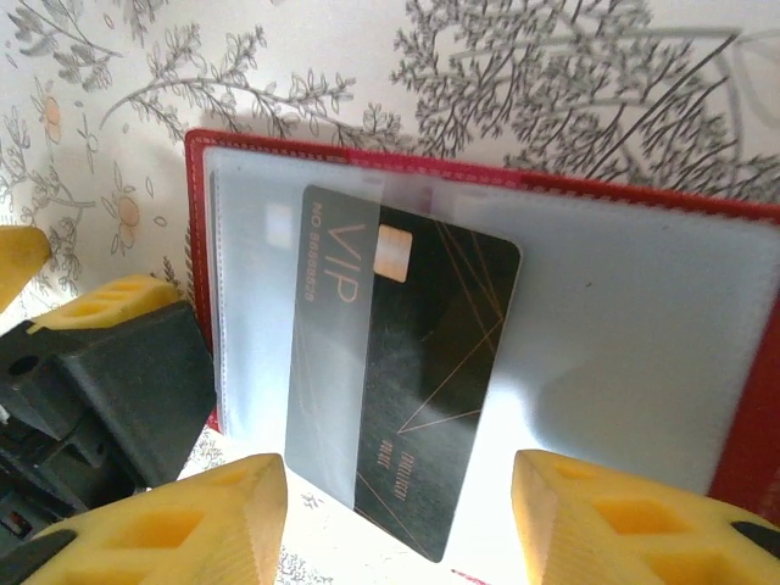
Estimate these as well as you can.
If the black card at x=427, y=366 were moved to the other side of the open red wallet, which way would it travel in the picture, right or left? Right
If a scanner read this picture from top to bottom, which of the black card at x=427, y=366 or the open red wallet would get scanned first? The open red wallet
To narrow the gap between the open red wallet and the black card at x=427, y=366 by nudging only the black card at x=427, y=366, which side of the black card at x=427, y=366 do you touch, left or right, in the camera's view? Left
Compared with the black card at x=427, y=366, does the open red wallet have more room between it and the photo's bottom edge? Yes
